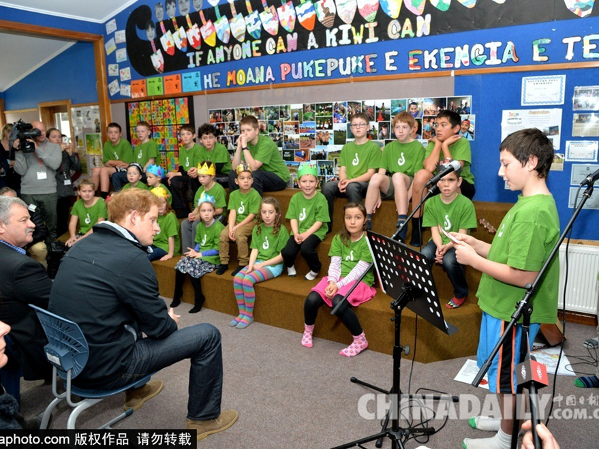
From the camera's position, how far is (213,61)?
584cm

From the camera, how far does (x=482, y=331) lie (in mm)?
2169

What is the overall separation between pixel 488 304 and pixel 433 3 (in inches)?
121

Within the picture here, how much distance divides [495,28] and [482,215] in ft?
5.18

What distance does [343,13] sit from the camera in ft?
15.2

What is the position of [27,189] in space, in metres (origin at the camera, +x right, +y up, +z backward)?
(-3.26, 0.42, -5.64)

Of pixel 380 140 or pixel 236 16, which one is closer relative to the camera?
pixel 380 140

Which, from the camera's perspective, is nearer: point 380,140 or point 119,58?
point 380,140

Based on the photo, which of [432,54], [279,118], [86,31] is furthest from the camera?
[86,31]

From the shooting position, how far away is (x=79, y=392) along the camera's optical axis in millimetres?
2233

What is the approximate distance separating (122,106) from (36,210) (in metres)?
2.79

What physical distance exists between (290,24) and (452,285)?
332 cm

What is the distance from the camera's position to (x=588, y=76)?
3520 mm

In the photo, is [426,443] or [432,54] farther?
[432,54]

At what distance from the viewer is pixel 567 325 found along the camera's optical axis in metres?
3.69

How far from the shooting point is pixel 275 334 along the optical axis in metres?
3.75

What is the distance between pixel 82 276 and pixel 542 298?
207 centimetres

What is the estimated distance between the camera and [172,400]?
287 centimetres

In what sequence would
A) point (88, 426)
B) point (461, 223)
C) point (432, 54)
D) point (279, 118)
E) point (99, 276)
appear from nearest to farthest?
1. point (99, 276)
2. point (88, 426)
3. point (461, 223)
4. point (432, 54)
5. point (279, 118)

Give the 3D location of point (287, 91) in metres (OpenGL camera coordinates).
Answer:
(-0.13, 1.50, -5.22)

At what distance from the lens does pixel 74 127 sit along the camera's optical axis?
785 cm

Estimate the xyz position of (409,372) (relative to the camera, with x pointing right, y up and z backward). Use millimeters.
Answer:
(741, -991, -3072)

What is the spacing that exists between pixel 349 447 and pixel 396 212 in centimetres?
237
